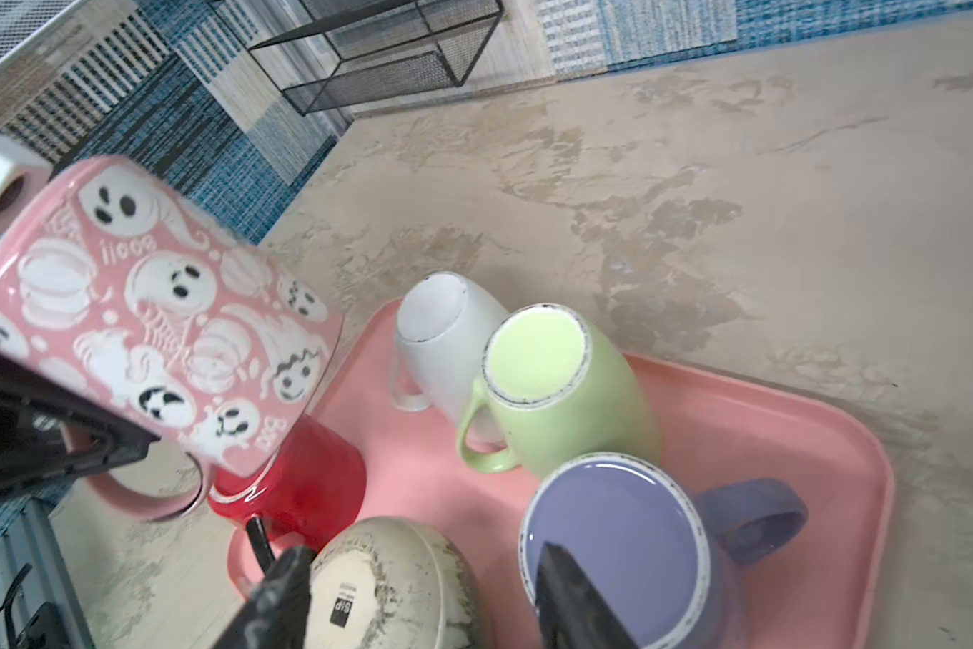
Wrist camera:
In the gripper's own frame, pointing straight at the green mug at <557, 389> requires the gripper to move down.
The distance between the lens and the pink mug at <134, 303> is 0.175m.
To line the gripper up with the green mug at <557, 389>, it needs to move 0.064m right.
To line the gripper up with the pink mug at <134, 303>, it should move 0.103m left and 0.008m up.
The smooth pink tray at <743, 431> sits 0.267m from the camera.
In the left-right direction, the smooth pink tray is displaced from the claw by 0.180m right.
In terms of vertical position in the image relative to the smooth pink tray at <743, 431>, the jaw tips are further down.
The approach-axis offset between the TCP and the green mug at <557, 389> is 0.120m.
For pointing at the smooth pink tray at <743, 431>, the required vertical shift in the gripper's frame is down.
